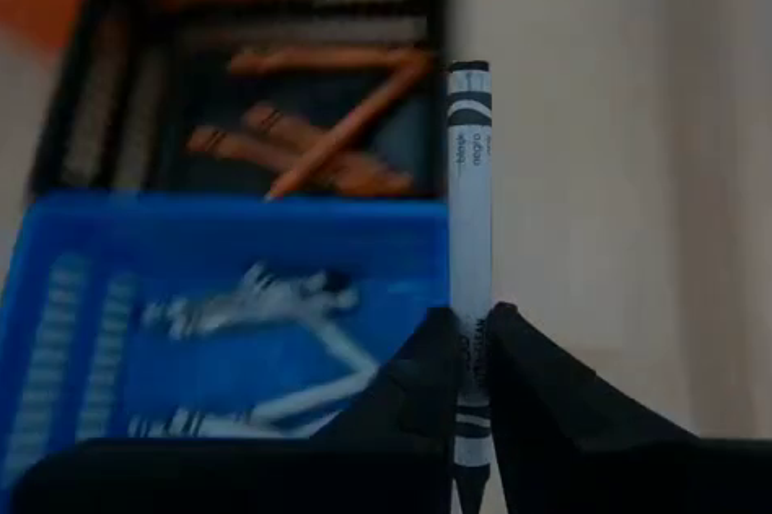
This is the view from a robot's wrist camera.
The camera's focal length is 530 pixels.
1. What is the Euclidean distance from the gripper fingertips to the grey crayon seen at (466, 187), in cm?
3.0 cm
